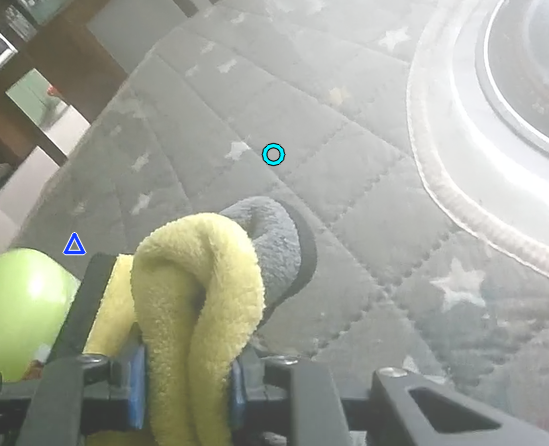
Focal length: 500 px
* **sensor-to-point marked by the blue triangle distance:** 38.9 centimeters
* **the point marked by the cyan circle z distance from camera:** 30.2 centimeters
